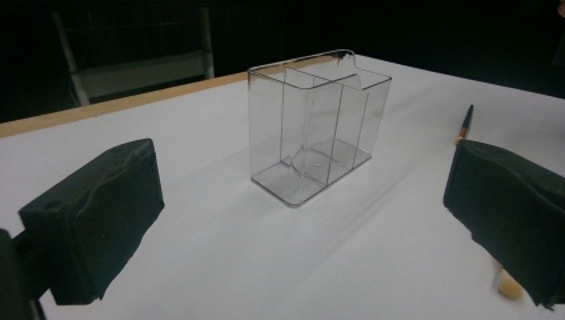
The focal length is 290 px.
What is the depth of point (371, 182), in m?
0.273
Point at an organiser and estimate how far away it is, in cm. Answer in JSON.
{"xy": [319, 96], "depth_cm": 19.5}
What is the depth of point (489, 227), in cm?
7.0
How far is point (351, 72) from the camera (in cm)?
29.5
